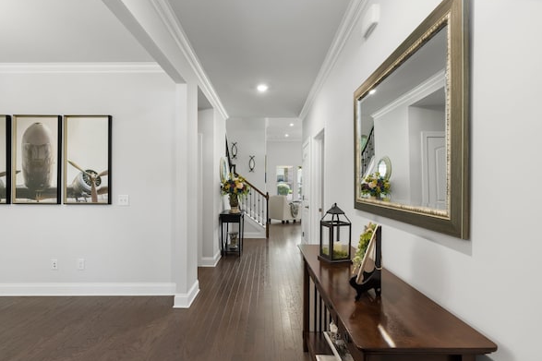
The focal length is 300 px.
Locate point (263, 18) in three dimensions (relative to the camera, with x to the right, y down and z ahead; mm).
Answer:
(-65, -1367, 2525)

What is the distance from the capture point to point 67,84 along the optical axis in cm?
334

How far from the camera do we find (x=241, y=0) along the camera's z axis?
2.28 meters

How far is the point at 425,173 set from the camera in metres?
1.34

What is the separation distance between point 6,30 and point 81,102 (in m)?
0.88

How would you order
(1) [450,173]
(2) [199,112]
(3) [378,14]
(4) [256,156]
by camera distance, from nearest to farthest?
1. (1) [450,173]
2. (3) [378,14]
3. (2) [199,112]
4. (4) [256,156]

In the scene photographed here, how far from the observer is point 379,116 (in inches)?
73.4

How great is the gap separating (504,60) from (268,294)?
3.05 m

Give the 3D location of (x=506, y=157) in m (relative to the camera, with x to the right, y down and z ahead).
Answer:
(0.71, -0.07, 0.91)

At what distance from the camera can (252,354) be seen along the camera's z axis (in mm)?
2178

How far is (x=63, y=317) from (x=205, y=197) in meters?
2.39

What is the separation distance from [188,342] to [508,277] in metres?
2.23

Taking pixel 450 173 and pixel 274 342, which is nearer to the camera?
pixel 450 173

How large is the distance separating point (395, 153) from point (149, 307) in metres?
2.79

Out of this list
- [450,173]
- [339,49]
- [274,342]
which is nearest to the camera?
[450,173]

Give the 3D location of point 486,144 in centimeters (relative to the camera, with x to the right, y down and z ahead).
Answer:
(71, -12, 100)

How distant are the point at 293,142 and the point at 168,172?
332 inches

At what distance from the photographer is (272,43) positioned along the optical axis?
117 inches

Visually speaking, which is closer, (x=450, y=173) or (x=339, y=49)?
(x=450, y=173)

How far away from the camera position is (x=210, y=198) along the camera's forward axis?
15.5 ft

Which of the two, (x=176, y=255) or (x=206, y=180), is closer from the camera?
(x=176, y=255)

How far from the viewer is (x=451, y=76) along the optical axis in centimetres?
114

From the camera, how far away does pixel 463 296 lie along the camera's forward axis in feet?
3.63
